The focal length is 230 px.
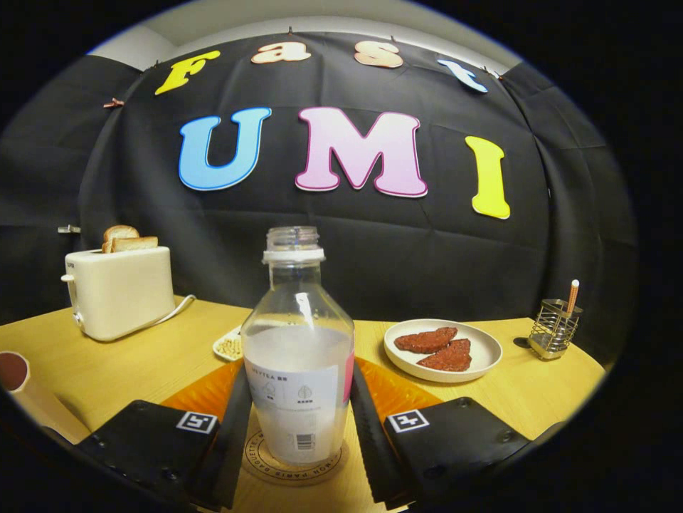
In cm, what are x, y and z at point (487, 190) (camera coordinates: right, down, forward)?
(44.0, -22.2, 56.4)

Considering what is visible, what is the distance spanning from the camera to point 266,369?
91 millimetres

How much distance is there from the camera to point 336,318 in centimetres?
11.1

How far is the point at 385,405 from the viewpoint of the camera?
0.279 ft

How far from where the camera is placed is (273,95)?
0.54 m

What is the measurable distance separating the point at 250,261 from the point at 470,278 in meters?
0.60

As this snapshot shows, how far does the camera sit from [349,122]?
0.55 metres

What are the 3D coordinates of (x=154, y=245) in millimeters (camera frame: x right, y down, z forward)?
(-365, -30, 353)

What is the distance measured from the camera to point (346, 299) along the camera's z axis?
1.907 feet

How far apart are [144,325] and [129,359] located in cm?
12.3

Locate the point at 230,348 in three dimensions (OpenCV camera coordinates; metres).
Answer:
(-0.154, 0.150, 0.279)

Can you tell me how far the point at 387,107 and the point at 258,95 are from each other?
0.40 m

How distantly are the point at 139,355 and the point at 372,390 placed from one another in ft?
1.13

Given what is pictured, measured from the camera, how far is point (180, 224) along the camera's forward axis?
22.19 inches

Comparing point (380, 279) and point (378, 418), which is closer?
point (378, 418)

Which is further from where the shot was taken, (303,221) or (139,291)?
(303,221)

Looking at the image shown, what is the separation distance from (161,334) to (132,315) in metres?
0.07

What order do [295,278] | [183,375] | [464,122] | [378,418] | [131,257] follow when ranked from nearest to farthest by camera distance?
[378,418] → [295,278] → [183,375] → [131,257] → [464,122]

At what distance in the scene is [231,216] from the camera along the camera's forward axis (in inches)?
22.21

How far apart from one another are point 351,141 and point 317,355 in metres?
0.61

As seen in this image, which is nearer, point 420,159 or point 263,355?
point 263,355

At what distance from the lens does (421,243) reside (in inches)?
22.49

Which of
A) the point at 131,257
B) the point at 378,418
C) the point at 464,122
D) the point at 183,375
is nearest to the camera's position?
the point at 378,418
